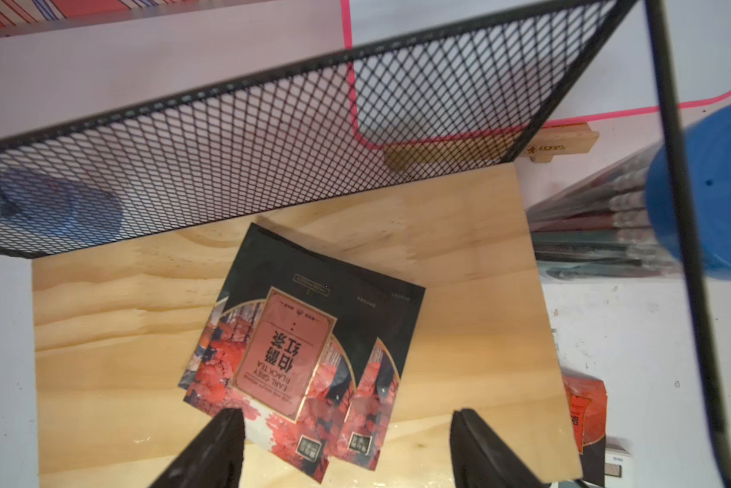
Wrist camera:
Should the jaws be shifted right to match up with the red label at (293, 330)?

no

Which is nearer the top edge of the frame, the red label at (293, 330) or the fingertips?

the red label at (293, 330)

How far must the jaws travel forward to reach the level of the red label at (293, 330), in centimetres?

5.9

